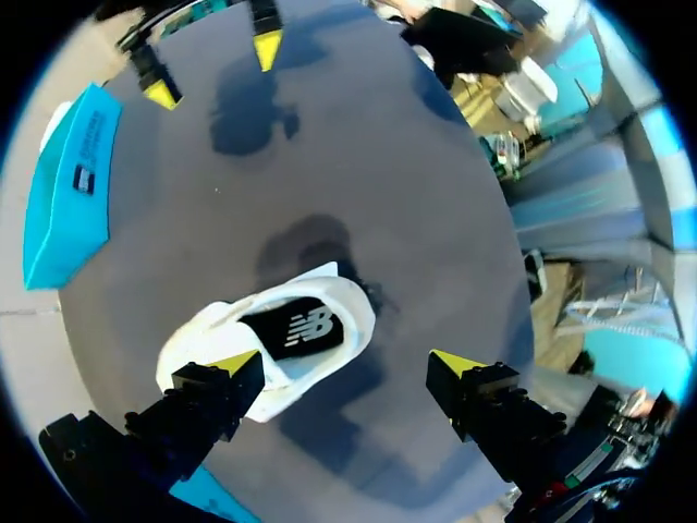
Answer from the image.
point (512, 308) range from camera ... 292 mm.
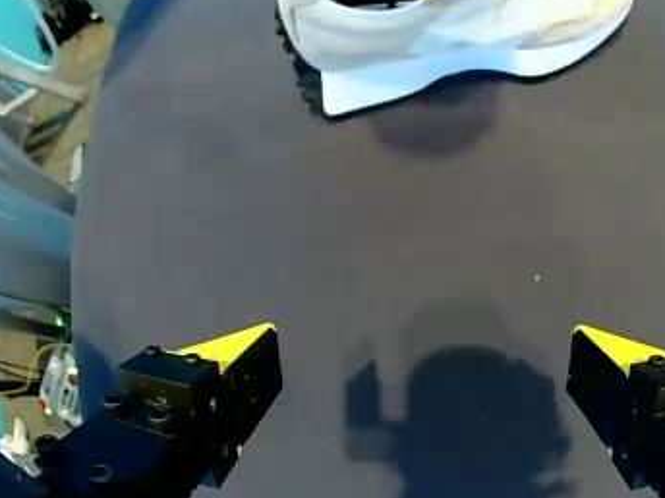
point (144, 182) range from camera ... 339 mm.
